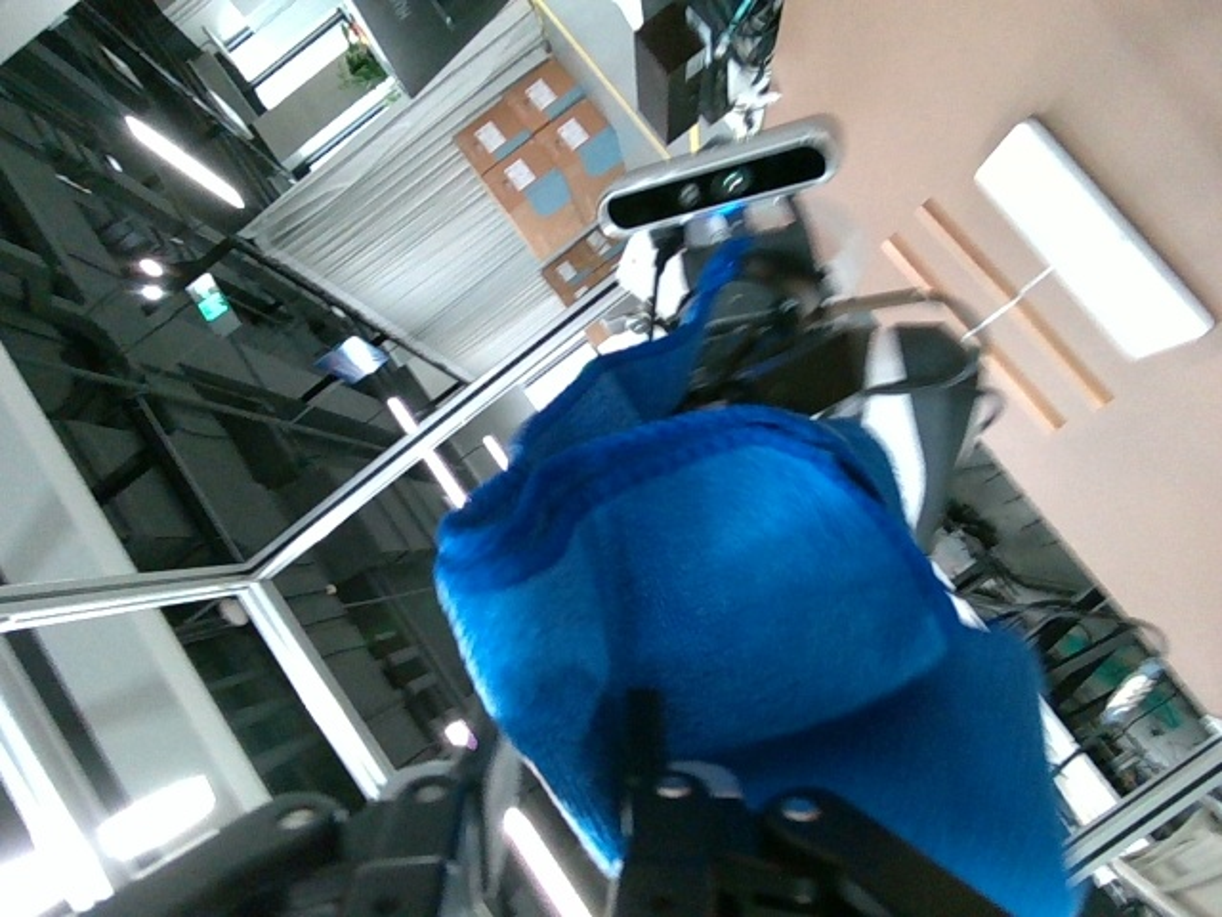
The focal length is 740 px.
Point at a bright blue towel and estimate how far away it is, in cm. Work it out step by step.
Position in the image: (722, 558)
Edges: (565, 813), (926, 559)
Apparent size = sqrt((926 - 565)^2 + (813 - 559)^2) = 441 px
Physical size ≈ 8.4 cm
Depth = focal length * physical size / apparent size = 740 * 8.4 / 441 = 14.1 cm
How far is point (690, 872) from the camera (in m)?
0.090
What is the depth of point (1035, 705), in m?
0.142
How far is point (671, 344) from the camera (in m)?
0.176
